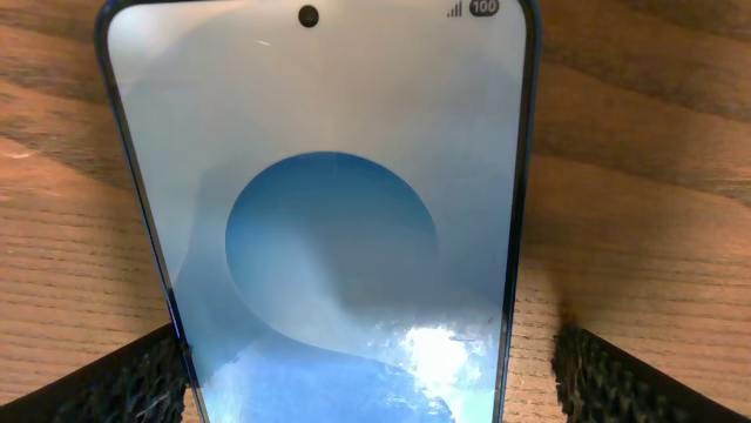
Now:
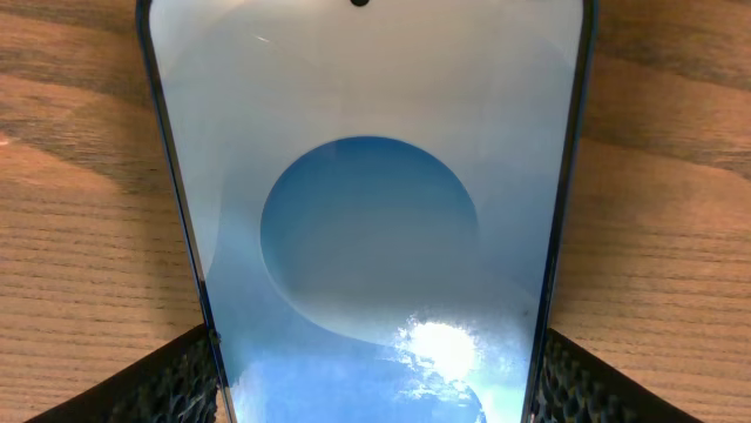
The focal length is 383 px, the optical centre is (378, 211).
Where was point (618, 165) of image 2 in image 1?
[625, 191]
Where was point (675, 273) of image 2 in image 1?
[676, 295]
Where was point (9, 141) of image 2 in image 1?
[30, 154]
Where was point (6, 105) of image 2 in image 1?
[30, 119]
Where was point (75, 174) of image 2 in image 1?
[94, 187]
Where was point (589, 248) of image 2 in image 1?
[594, 270]
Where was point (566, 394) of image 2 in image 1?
on the gripper
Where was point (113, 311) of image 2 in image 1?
[124, 321]
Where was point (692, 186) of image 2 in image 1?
[695, 212]
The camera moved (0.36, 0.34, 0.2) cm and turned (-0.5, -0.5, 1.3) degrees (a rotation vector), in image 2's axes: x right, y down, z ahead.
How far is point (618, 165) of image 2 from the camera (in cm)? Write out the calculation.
In image 1: (625, 191)
Lens distortion: small
Corrected for the turn = (625, 191) rotated by (0.5, 0.5, -1.3) degrees = (629, 182)
Parallax in y = 182 - 165 = 17 px
Pixels from centre = 182 - 211 = -29 px
Depth = (focal length · move down - pixels from centre · move ahead) / parallax = (383 · 0.34 - (-29) · 0.2) / 17 = (130.22 - (-5.8)) / 17 = 136.02 / 17 = 8.0 cm
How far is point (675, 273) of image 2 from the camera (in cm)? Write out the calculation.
In image 1: (676, 295)
Lens distortion: small
Corrected for the turn = (676, 295) rotated by (0.5, 0.5, -1.3) degrees = (683, 285)
Parallax in y = 285 - 273 = 12 px
Pixels from centre = 285 - 211 = 74 px
Depth = (focal length · move down - pixels from centre · move ahead) / parallax = (383 · 0.34 - 74 · 0.2) / 12 = (130.22 - 14.8) / 12 = 115.42 / 12 = 9.6 cm
